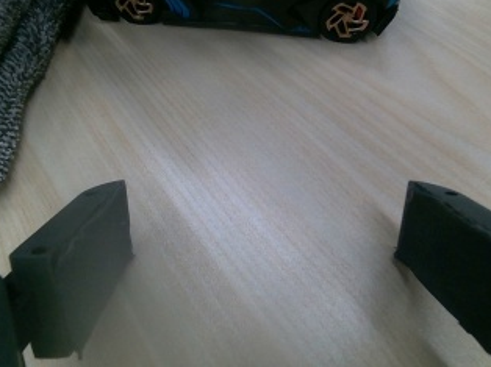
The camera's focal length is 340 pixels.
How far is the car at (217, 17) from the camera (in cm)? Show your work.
Real span ≈ 12.6 cm
Endpoints: (102, 17), (393, 17)
Apparent span = 393 − 102 = 291 px
Distance from the camera = focal length × real span ÷ apparent span = 340 × 12.6 ÷ 291 = 14.7 cm
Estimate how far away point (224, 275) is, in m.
0.099
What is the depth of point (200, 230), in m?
0.106
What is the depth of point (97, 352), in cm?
9.0
